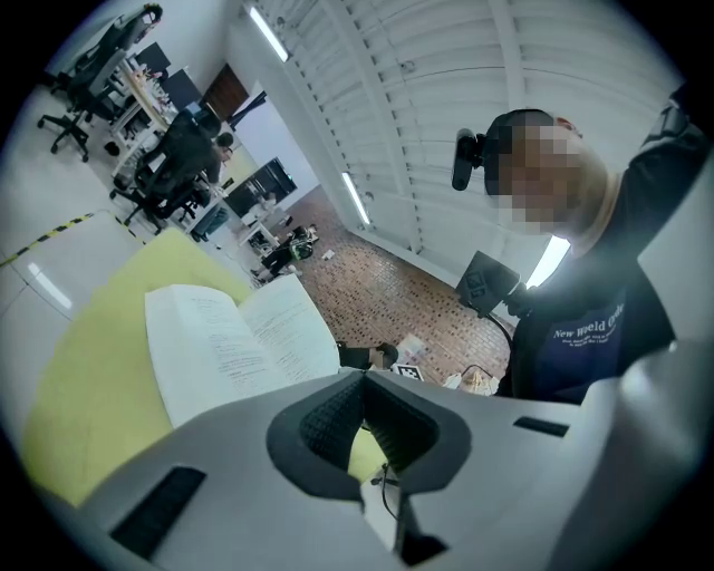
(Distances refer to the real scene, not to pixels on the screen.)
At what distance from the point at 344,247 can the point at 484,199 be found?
3.327 meters

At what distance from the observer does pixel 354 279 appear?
3.606 m

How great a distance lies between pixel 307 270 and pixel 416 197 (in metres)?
3.147

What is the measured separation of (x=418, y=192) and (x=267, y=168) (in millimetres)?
7274

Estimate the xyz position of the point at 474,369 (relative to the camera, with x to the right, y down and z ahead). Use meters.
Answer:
(1.396, 1.009, 1.720)

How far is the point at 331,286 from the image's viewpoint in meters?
3.727

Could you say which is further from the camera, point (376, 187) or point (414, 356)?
point (376, 187)

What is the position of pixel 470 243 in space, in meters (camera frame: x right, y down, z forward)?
(1.681, -0.676, 2.288)

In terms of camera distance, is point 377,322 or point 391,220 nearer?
point 377,322

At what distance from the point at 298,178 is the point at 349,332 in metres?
7.778

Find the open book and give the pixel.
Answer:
[235,347]

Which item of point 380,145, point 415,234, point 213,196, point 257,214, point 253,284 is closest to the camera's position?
point 213,196

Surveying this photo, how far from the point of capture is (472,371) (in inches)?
66.41

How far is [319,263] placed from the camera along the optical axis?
4304 millimetres

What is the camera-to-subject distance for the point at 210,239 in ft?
6.993

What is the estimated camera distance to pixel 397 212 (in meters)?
3.134

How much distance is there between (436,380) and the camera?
2048 millimetres

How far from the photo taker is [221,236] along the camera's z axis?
105.96 inches
